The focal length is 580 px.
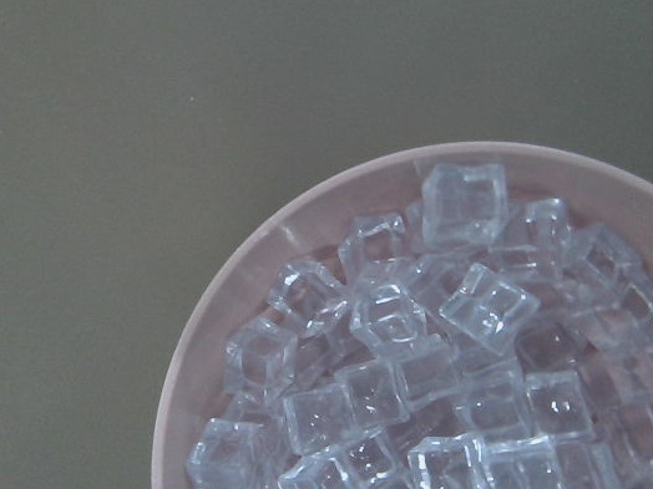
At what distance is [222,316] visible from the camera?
0.189 meters

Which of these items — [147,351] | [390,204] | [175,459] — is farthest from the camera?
[147,351]

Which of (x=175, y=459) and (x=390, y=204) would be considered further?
(x=390, y=204)

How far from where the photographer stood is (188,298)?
27.1 cm

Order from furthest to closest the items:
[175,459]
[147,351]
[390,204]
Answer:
[147,351]
[390,204]
[175,459]

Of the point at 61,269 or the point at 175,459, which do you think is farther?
the point at 61,269

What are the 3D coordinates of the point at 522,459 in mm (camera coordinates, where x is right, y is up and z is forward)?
(70, -78, 212)

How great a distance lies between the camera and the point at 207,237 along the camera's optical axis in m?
0.275

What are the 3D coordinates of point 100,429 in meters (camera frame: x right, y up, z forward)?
(-0.105, -0.087, 0.265)

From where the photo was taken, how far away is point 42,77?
0.938 feet

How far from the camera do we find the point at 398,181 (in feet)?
0.632

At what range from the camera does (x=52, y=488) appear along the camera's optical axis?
0.262 metres

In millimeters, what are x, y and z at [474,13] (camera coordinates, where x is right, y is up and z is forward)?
(71, 112, 284)

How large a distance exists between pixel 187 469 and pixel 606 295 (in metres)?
0.155

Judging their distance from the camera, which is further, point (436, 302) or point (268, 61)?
point (268, 61)

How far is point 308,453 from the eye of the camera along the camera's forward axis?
0.205 m

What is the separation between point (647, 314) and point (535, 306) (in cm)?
4.0

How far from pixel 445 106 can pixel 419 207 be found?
0.320ft

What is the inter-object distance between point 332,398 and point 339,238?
6.0cm

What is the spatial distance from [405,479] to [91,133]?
0.701 ft

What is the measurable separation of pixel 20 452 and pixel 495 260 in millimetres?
230

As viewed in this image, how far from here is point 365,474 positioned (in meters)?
0.209

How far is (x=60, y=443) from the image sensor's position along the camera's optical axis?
0.867ft
